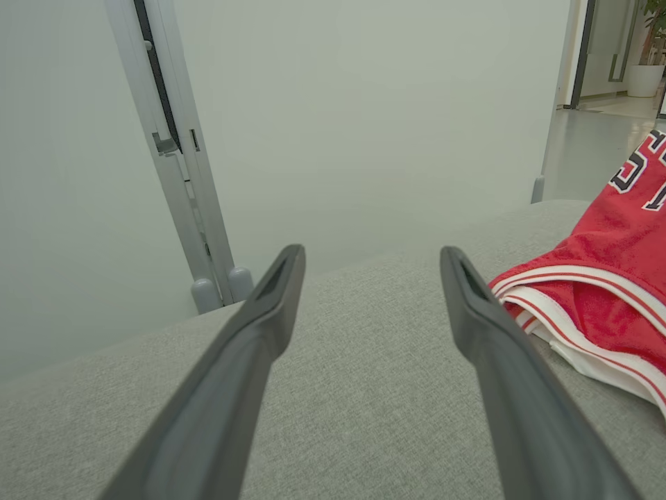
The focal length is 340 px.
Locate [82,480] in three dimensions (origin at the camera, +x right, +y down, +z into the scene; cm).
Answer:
(-14.6, 13.4, 20.3)

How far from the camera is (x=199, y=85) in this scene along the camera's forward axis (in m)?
0.530

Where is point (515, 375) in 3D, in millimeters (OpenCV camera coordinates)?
(35, 24, 62)

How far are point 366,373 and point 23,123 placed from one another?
21.57 inches

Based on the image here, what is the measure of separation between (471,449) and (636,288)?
16.9 centimetres

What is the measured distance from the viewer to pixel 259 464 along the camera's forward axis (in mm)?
200

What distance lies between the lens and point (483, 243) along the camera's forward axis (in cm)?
41.6

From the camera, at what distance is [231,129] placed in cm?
57.5

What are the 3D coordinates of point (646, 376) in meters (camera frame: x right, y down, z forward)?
(0.201, 0.082, 0.199)

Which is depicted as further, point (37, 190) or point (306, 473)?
point (37, 190)

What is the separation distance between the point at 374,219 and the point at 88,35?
0.580 m

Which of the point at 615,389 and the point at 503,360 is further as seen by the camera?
the point at 615,389

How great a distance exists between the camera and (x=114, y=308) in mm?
606

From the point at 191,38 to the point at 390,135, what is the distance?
1.317 feet

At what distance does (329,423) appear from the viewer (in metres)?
0.217

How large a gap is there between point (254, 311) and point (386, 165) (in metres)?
0.702

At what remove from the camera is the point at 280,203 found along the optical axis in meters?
0.666

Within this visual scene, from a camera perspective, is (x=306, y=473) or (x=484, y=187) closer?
(x=306, y=473)

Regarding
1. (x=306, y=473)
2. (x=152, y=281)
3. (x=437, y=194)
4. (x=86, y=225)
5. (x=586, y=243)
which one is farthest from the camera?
(x=437, y=194)

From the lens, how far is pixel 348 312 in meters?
0.317

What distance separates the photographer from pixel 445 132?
0.777 metres

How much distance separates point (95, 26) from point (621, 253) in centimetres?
65.4

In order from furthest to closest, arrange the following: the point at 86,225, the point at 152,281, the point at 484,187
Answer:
the point at 484,187 → the point at 152,281 → the point at 86,225
